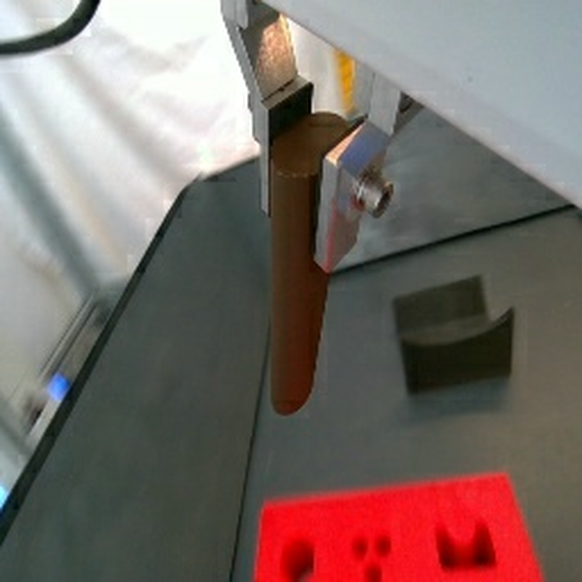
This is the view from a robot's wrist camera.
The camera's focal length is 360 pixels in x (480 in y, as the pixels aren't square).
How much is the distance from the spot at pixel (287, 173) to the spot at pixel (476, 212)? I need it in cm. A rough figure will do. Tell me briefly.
roughly 56 cm
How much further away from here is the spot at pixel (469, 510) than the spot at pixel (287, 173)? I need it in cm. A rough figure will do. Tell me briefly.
It's 18 cm farther away.
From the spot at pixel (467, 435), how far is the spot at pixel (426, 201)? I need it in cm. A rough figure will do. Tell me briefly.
Estimated: 32 cm.
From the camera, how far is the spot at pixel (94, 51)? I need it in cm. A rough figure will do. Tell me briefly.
73 cm.
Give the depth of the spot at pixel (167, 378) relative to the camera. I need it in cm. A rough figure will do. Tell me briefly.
It's about 46 cm away.
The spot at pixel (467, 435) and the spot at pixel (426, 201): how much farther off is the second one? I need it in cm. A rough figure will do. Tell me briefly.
Around 22 cm, I think.
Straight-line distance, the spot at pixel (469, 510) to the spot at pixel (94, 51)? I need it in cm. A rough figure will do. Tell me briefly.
It's about 87 cm.
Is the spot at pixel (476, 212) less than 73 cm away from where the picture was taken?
yes
